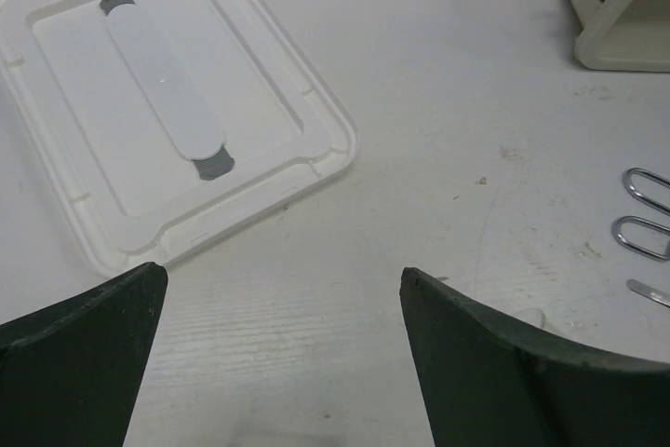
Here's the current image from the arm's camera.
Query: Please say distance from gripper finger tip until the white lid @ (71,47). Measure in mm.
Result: 308 mm.
